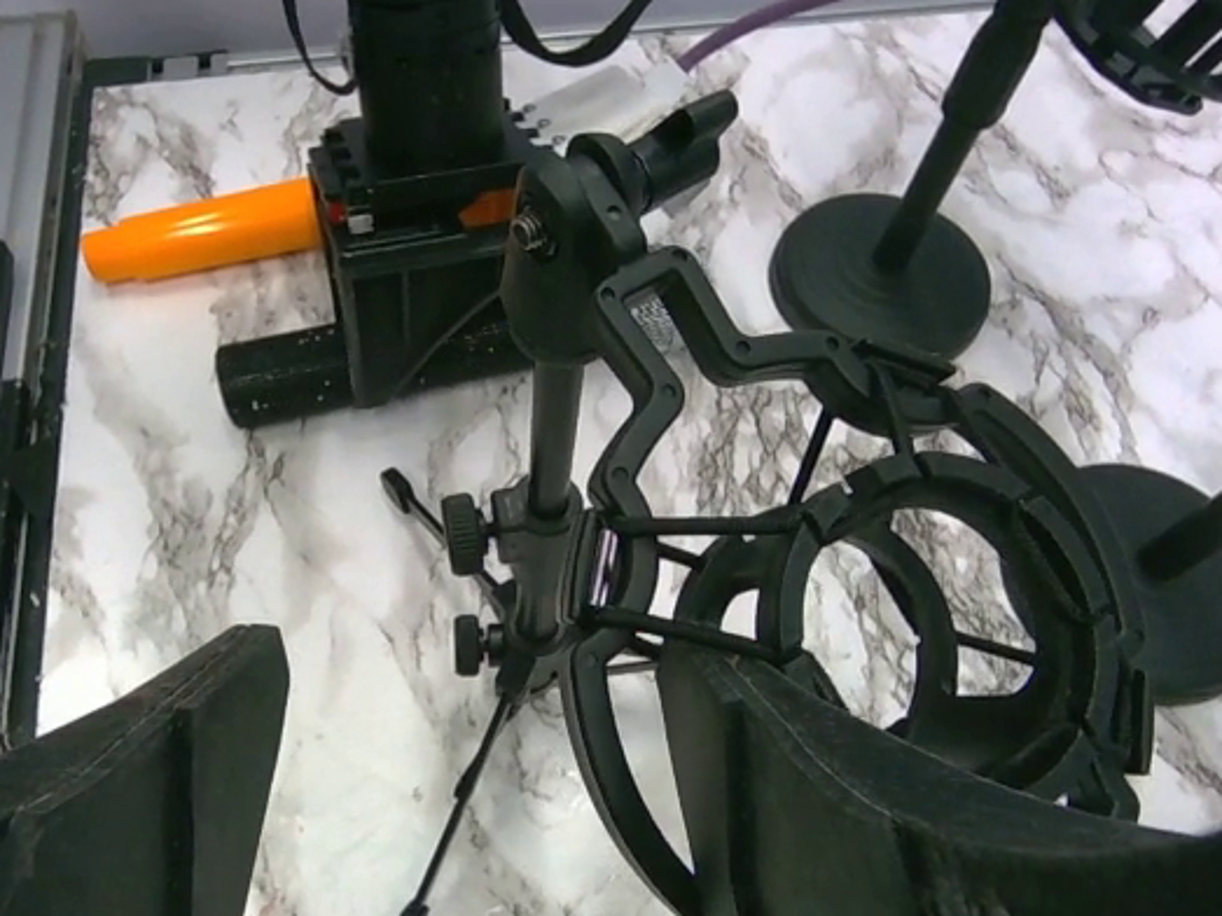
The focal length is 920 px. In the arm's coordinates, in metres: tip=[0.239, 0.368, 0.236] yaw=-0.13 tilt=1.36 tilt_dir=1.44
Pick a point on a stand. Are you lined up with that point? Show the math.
Stand: at (1185, 538)
Where the gripper would land if lowered vertically: (481, 859)
Offset right in the picture ≈ 0.277 m
Offset up in the picture ≈ 0.111 m
Picture right, in the arm's axes = (cos(yaw), sin(yaw)) = (cos(-0.13), sin(-0.13)) = (0.992, -0.130)
Picture up, in the arm's axes = (-sin(yaw), cos(yaw)) = (0.130, 0.992)
Move = offset right · picture right + offset up · picture up = 0.277 · (0.992, -0.130) + 0.111 · (0.130, 0.992) = (0.289, 0.074) m
Goal = tip + move = (0.239, 0.368) + (0.289, 0.074) = (0.528, 0.442) m
Distance to move = √(0.289² + 0.074²) = 0.298 m
Lined up (within 0.02 m)? 0.298 ≥ 0.02, so no
